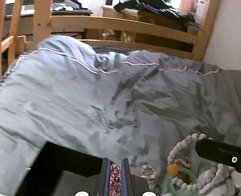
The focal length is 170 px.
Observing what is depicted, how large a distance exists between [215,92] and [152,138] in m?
0.402

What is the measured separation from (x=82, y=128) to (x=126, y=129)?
107 millimetres

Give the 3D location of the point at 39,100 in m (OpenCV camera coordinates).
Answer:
(-0.194, 0.000, 0.371)

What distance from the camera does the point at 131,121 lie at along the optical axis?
42.7 cm

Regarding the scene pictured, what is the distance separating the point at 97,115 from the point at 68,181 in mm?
196

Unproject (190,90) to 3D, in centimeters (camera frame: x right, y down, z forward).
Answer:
(26.1, -3.5, 58.8)

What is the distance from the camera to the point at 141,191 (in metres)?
0.080

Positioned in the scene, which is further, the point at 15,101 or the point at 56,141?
the point at 15,101

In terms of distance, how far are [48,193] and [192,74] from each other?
2.282 feet

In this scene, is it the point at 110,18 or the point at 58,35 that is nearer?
the point at 58,35

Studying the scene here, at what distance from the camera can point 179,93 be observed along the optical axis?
0.583 m

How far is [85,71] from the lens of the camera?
0.584 meters

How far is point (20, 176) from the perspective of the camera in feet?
0.725

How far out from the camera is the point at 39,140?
0.947ft

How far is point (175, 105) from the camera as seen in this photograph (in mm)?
505

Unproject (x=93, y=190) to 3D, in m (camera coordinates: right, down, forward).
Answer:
(-0.015, 0.049, 0.079)

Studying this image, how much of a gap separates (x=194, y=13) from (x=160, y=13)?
0.440m

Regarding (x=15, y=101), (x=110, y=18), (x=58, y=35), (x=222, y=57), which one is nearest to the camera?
(x=15, y=101)

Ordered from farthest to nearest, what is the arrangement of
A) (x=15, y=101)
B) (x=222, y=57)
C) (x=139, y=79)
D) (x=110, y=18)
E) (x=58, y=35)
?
(x=222, y=57)
(x=110, y=18)
(x=58, y=35)
(x=139, y=79)
(x=15, y=101)

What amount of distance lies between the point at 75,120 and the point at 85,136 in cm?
7.5

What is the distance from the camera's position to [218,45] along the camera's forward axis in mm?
1029

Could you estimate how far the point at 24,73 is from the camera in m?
0.417

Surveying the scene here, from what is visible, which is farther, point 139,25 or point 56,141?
point 139,25
